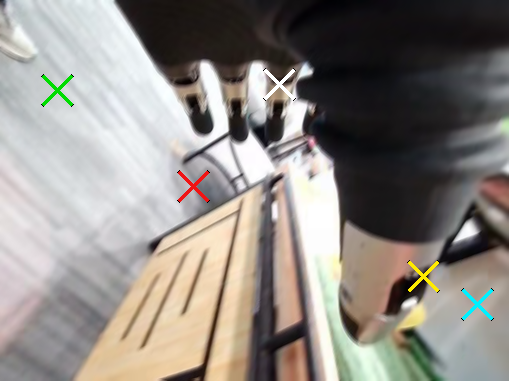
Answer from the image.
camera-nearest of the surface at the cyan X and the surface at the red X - the surface at the cyan X
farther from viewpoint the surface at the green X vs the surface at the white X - the surface at the green X
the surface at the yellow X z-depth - 8.9 cm
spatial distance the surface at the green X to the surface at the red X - 70.0 cm
